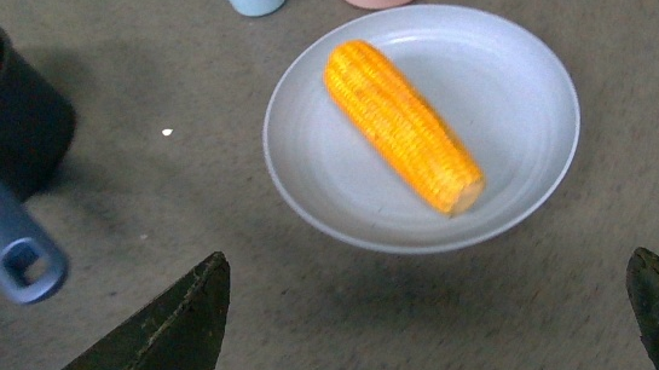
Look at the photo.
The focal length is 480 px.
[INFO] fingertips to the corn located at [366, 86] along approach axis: 239 millimetres
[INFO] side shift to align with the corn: left by 23 millimetres
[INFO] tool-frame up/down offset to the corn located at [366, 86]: down by 57 millimetres
